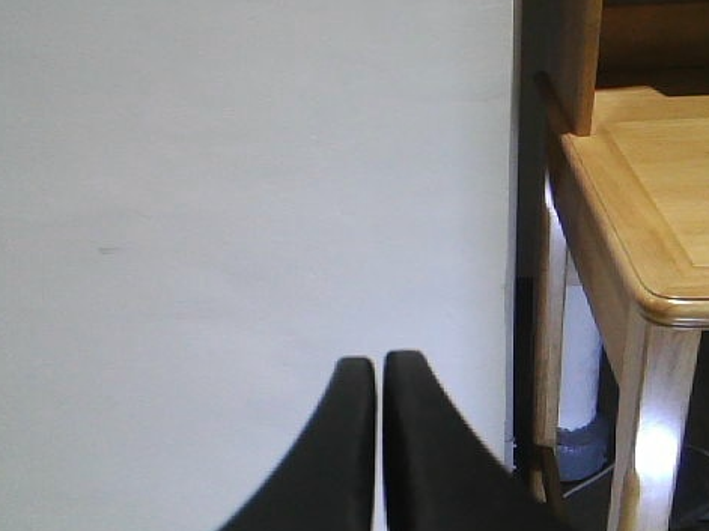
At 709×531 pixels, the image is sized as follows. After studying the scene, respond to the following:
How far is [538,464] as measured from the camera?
1.205 m

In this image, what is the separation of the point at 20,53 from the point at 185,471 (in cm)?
56.6

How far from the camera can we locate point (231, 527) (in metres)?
0.074

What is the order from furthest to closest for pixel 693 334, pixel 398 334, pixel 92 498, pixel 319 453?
pixel 92 498
pixel 398 334
pixel 693 334
pixel 319 453

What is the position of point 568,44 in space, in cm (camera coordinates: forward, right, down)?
(74.9, 21.9, -22.6)

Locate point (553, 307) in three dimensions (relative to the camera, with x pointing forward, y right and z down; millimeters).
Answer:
(1039, 277, 59)

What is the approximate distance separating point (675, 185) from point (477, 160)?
0.201 m

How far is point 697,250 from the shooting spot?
1.778ft

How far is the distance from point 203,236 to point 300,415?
0.879ft

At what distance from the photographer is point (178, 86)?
751 mm

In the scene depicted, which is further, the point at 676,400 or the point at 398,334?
the point at 398,334

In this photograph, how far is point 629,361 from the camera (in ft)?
1.869

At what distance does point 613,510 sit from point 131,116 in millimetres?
593

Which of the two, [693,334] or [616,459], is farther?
[616,459]

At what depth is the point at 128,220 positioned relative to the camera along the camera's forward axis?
2.738ft

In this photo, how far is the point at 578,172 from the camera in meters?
0.687

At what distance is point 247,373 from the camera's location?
0.929 meters

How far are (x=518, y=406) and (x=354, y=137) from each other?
0.622 meters

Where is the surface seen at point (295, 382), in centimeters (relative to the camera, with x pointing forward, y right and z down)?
(92.9, -7.1, 14.4)

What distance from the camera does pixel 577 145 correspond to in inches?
28.71

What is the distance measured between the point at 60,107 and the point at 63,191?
0.319 ft

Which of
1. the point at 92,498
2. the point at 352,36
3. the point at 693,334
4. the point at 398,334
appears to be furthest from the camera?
the point at 92,498

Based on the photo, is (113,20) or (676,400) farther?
(113,20)
